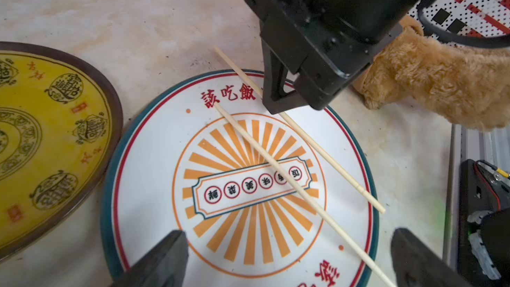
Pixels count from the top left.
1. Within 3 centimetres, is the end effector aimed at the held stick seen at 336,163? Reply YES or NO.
NO
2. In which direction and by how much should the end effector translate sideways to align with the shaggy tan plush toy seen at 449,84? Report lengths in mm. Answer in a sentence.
The lateral shift required before the jaws line up with the shaggy tan plush toy seen at 449,84 is 149 millimetres to the right.
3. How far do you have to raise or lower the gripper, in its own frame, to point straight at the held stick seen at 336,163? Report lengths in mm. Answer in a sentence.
The gripper's vertical error to the held stick seen at 336,163, expressed in its own frame, is 52 millimetres down.
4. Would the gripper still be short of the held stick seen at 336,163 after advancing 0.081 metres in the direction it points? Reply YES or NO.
YES
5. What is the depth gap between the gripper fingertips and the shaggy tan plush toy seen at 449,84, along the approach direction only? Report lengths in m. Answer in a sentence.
The shaggy tan plush toy seen at 449,84 lies ahead of the gripper tips, along the gripper axis, by 0.140 metres.
